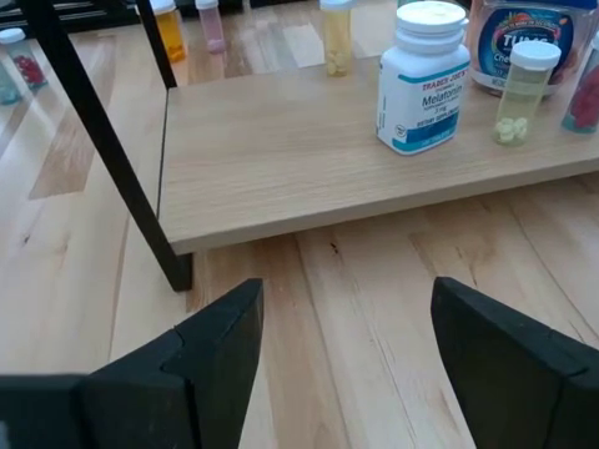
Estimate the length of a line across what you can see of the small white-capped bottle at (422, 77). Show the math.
True size ≈ 5.2 cm
Edge pixels: (379, 74), (464, 81)
Size in the image = sqrt((464 - 379)^2 + (81 - 74)^2) = 85 px
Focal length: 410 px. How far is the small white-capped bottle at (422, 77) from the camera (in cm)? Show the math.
Depth = focal length * true size / size in the image = 410 * 5.2 / 85 = 25.1 cm
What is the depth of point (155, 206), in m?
0.293
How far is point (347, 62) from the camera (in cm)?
36.2
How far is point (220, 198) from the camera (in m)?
0.257
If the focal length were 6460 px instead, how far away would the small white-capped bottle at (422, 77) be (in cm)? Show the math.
Depth = focal length * true size / size in the image = 6460 * 5.2 / 85 = 395.2 cm
